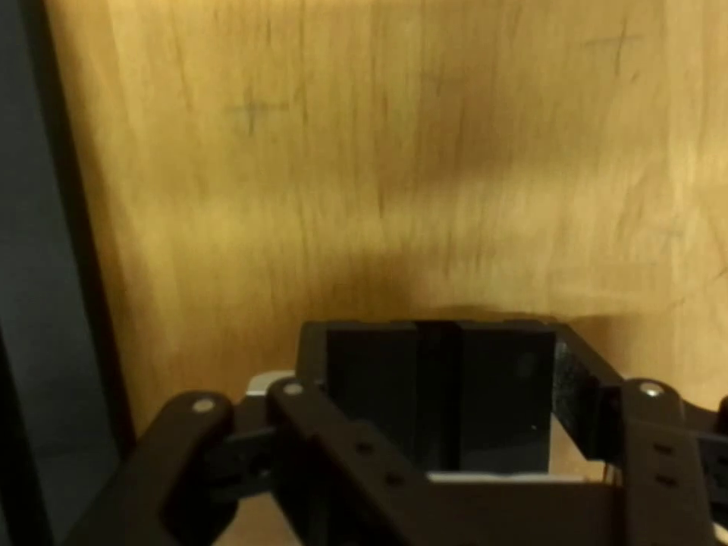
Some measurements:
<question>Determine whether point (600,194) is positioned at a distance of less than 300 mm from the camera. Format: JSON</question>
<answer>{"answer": true}</answer>
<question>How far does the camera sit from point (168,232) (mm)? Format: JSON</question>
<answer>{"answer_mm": 164}</answer>
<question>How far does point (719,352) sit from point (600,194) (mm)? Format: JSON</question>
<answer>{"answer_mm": 61}</answer>
